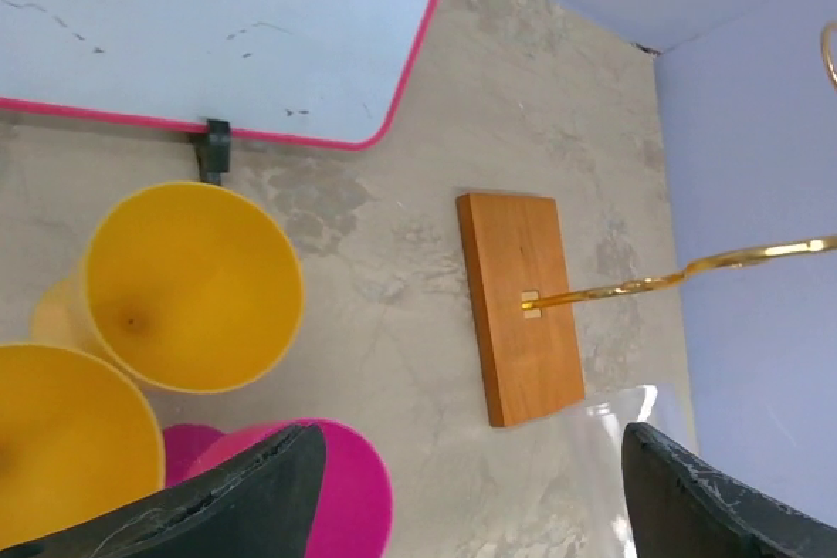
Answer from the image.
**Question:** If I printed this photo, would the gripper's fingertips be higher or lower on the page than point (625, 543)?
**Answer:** higher

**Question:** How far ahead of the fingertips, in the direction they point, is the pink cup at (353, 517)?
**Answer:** ~2.0 inches

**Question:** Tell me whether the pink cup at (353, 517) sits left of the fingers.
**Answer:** yes

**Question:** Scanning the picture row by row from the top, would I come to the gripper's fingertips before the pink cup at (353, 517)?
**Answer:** yes

